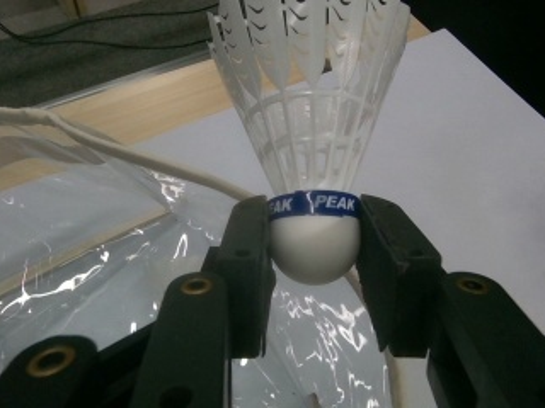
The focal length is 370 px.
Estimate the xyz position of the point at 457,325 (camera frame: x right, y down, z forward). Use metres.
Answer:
(0.032, 0.021, 0.063)

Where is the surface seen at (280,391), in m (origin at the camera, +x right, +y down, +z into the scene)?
(0.007, 0.162, 0.316)

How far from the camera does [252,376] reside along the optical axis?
1.043ft

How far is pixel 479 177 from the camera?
0.48m

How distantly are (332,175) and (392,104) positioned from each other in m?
0.46

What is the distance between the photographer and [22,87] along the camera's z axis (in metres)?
1.22

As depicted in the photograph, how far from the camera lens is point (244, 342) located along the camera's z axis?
0.08 metres

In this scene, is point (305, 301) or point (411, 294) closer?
point (411, 294)

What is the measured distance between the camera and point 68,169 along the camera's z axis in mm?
374

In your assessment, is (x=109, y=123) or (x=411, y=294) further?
(x=109, y=123)

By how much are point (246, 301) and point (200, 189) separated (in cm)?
32.5

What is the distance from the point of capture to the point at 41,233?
1.117 ft

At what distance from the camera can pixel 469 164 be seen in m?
0.49

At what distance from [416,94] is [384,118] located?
0.265ft

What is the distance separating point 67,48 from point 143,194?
125.0 centimetres

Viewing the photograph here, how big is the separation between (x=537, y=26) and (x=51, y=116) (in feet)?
2.64

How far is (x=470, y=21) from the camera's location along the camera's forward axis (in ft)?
2.47

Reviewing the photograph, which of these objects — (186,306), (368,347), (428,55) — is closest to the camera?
(186,306)

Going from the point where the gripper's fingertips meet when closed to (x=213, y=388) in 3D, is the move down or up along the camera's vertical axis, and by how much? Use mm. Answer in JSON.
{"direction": "down", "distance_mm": 17}

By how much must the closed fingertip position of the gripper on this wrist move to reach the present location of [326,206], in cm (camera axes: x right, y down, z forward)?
(0.2, -0.7, -1.9)

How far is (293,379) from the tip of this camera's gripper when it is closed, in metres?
0.26

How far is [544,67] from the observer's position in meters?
0.68

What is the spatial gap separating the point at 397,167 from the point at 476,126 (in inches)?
6.45

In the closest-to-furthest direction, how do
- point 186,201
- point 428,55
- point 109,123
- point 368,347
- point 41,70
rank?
point 368,347 → point 186,201 → point 109,123 → point 428,55 → point 41,70

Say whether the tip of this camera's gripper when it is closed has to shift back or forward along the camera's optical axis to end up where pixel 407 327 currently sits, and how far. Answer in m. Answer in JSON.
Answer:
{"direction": "back", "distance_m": 0.035}

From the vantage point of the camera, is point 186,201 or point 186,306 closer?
point 186,306

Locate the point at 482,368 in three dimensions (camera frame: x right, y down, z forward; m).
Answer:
(0.031, 0.024, 0.053)
